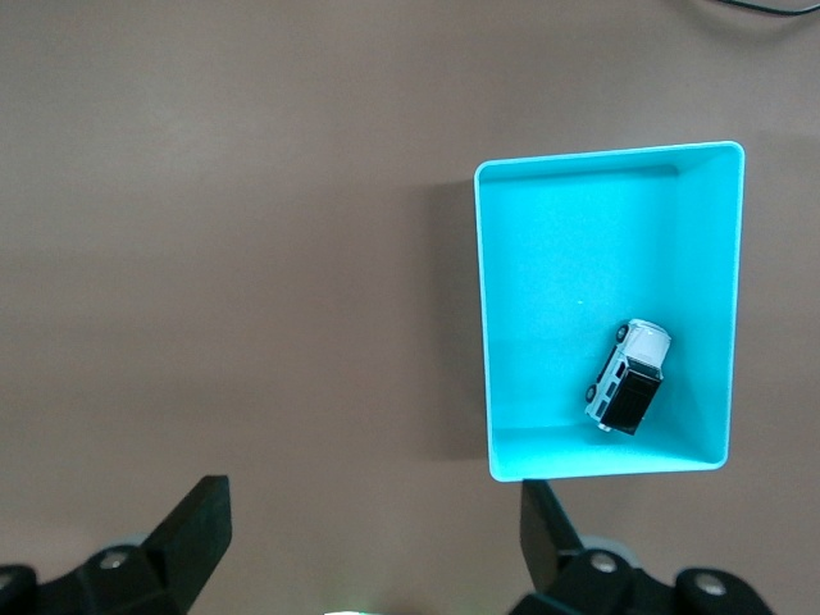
How far apart are the fingertips and the white jeep toy at (x=629, y=376) (centimetres)? Leave out the unit.
Answer: 44.1
